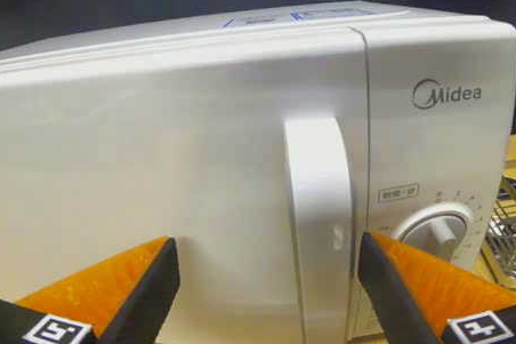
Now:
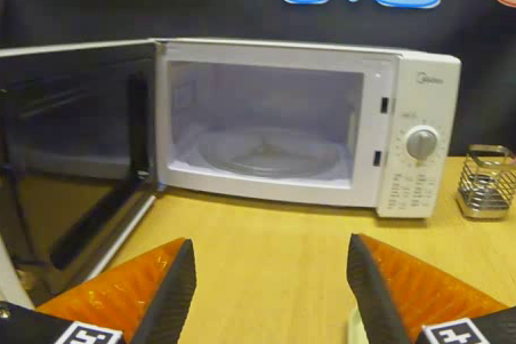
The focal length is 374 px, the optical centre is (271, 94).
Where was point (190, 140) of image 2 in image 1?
hidden
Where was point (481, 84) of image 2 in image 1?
hidden
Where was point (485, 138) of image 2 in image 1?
hidden
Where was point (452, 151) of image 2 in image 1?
hidden
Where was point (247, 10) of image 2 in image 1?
out of view
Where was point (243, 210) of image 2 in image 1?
out of view
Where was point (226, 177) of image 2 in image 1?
hidden
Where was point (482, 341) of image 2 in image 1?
on the gripper
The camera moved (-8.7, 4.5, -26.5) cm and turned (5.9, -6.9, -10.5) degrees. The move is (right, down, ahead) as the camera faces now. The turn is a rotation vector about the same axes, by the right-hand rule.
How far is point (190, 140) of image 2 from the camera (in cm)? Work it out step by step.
Match in image 1: hidden, so can't triangulate
Estimated depth ~ 50.2 cm
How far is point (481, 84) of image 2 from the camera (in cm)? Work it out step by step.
Match in image 1: hidden, so can't triangulate
Estimated depth ~ 68.2 cm
